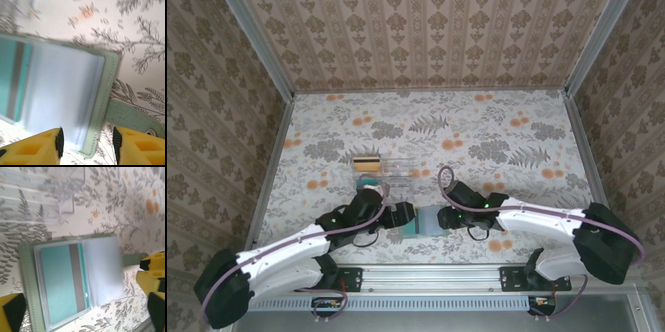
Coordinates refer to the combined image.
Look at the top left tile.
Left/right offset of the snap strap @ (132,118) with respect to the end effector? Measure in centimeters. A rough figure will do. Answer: It comes to 4cm to the right.
